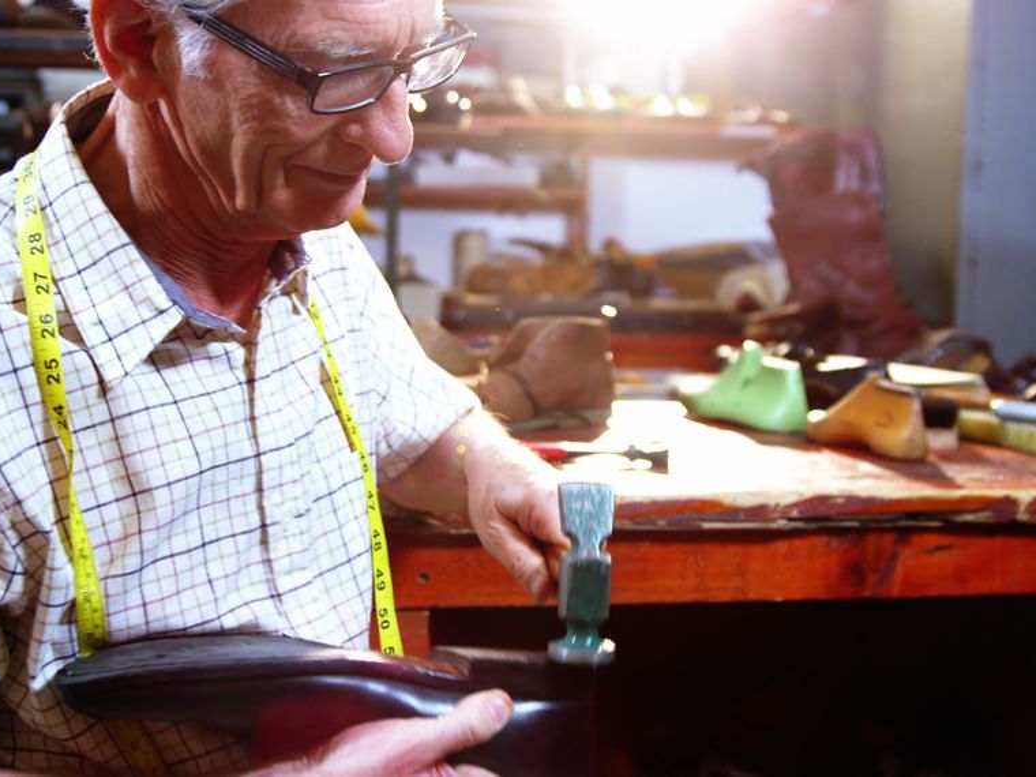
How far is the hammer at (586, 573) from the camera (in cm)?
117.2
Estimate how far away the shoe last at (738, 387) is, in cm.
235.0
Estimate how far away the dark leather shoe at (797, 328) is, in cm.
391.6
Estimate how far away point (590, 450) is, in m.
1.86
